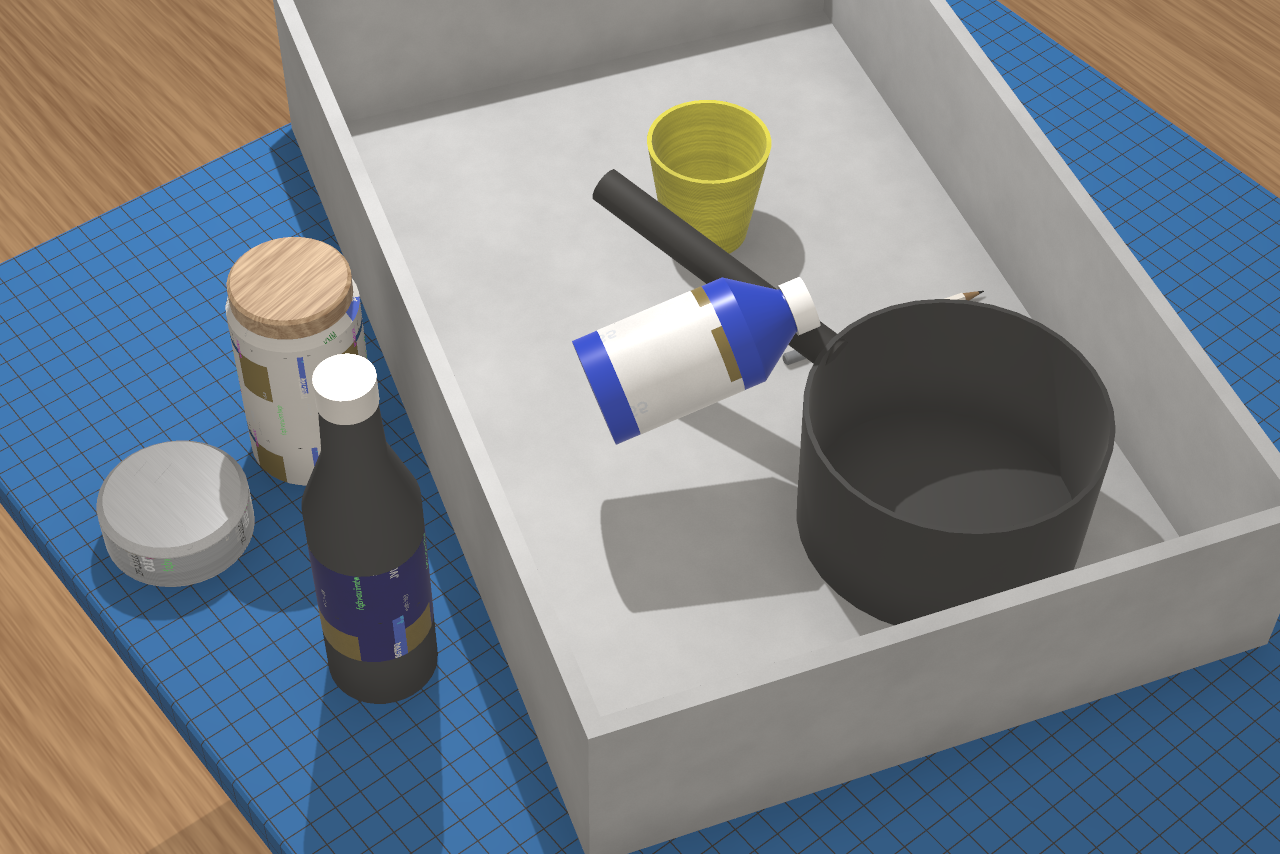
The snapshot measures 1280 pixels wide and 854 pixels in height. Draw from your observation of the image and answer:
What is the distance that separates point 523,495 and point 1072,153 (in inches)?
18.54

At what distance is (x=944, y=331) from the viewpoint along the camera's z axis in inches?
49.05

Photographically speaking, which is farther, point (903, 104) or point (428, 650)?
point (903, 104)

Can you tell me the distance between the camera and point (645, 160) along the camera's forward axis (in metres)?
1.44

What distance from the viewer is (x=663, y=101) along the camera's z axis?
1.48m

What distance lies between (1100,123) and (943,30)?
6.83 inches

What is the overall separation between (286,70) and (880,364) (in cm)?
44.9

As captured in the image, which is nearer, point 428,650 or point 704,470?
point 428,650

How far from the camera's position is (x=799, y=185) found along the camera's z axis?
1430 mm

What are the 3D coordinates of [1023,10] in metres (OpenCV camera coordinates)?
(0.468, -0.509, 2.629)

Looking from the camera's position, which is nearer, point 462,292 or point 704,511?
point 704,511

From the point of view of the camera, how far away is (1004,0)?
8.665ft

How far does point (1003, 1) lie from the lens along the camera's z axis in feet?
8.66

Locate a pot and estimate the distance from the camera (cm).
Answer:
(926, 439), 128.2 cm

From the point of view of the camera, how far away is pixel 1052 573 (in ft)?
3.88

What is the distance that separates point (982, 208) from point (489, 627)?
1.423 ft

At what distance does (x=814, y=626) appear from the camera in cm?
119.7

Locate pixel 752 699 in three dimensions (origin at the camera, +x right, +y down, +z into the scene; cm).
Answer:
(5.4, 13.1, 103.8)
